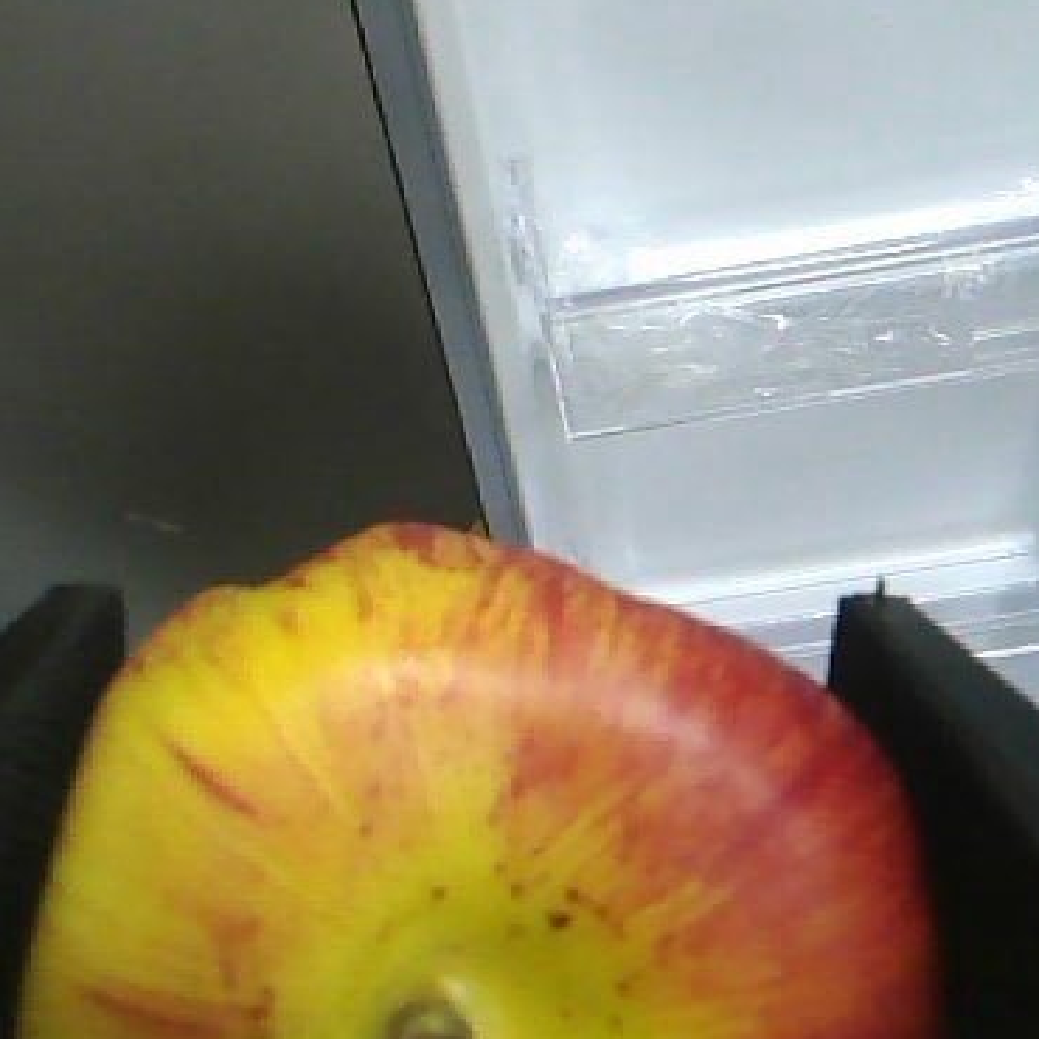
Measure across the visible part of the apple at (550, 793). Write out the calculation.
Physical span ≈ 5.2 cm
Opposite edges: (74, 793), (899, 793)
Apparent span = 899 − 74 = 825 px
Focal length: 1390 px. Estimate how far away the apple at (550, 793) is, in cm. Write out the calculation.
Depth = focal length × physical span ÷ apparent span = 1390 × 5.2 ÷ 825 = 8.8 cm
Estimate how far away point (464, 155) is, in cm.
48.2
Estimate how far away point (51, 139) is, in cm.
184.3
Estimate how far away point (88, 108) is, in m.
1.874
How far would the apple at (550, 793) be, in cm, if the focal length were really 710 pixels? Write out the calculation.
Depth = focal length × physical span ÷ apparent span = 710 × 5.2 ÷ 825 = 4.5 cm
